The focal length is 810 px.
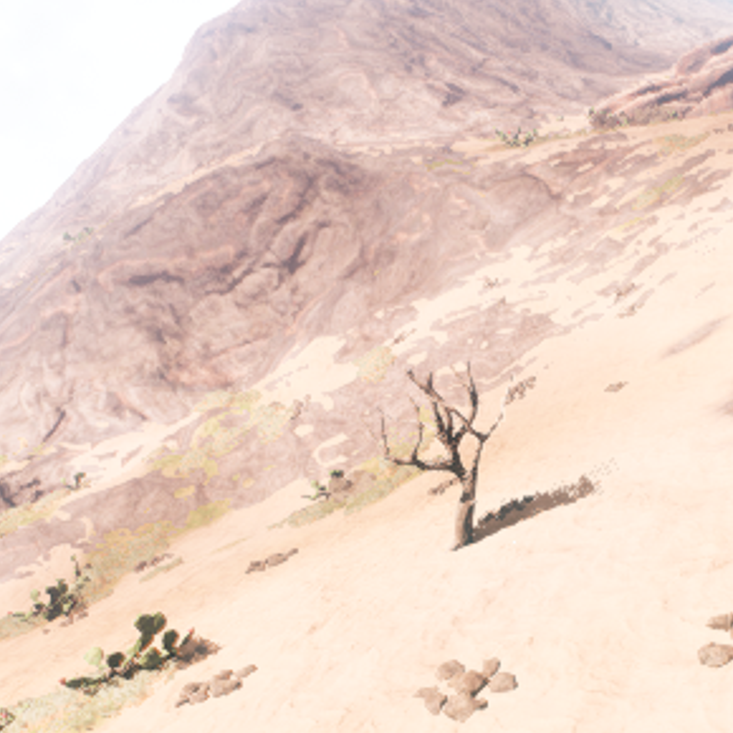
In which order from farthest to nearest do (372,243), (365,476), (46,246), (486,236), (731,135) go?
(46,246), (372,243), (486,236), (731,135), (365,476)

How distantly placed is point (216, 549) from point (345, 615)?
26.6 feet

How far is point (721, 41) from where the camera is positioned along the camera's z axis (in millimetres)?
38440

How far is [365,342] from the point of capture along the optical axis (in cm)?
2245

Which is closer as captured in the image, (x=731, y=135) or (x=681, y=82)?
(x=731, y=135)

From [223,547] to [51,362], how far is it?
48.3ft

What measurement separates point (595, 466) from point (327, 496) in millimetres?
7299

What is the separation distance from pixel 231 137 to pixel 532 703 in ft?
128

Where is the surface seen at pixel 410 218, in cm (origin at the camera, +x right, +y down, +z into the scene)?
(151, -425, 2561)

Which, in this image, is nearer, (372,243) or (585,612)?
(585,612)

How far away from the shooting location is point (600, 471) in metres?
9.32

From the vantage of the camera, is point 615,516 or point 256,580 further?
point 256,580

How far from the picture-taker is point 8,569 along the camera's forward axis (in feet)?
63.9

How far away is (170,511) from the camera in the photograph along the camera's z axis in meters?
18.8

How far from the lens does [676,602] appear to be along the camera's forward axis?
4.92 m

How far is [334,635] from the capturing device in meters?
7.34

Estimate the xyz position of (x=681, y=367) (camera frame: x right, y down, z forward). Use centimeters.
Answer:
(481, -1, 1194)

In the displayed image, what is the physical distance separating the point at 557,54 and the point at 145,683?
55.8m

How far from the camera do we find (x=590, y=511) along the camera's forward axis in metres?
7.86

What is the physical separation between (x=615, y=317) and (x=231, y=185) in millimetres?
17469

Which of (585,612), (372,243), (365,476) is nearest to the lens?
(585,612)

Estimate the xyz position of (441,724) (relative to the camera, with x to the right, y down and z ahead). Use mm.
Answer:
(433, 2165, 4635)

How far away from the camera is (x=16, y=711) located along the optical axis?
29.6 feet
